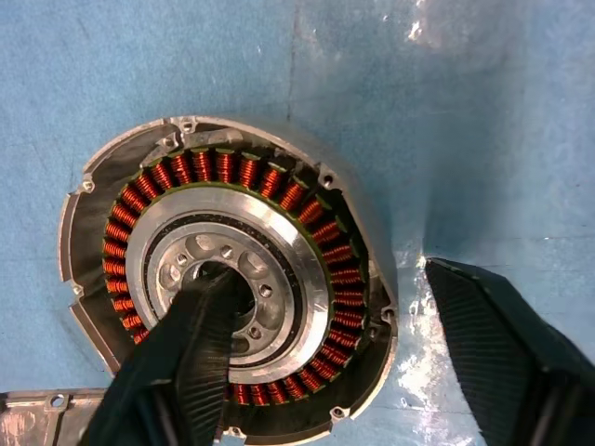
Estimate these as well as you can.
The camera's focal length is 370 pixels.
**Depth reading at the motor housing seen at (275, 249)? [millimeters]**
93 millimeters

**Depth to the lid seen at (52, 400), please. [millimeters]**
107 millimeters

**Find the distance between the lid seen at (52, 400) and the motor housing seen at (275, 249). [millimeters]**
83 millimeters

